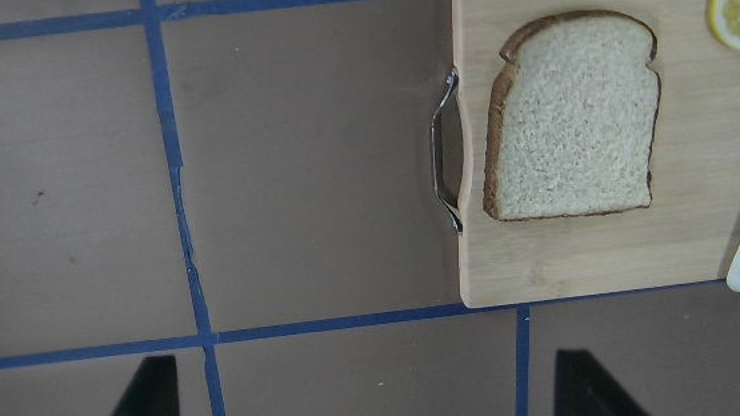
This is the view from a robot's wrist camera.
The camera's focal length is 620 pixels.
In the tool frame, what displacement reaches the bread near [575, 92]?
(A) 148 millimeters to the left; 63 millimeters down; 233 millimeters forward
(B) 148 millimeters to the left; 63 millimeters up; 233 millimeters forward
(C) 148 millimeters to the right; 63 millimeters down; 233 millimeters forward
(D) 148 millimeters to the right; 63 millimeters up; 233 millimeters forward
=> D
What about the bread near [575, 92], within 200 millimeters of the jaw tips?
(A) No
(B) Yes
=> A
